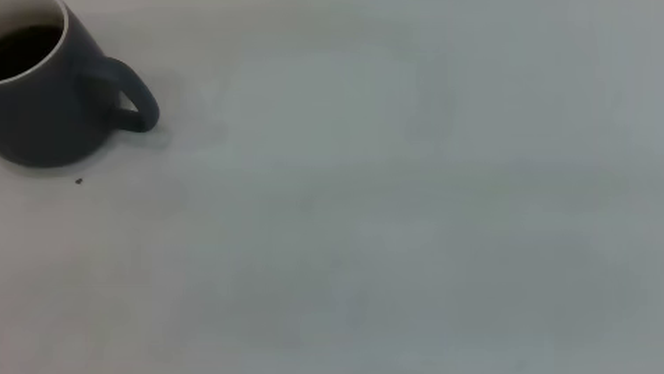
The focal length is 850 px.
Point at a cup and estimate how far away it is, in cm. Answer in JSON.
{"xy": [46, 85], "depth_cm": 51.1}
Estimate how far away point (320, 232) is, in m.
0.540
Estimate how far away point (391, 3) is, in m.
0.638
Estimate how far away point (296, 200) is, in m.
0.553
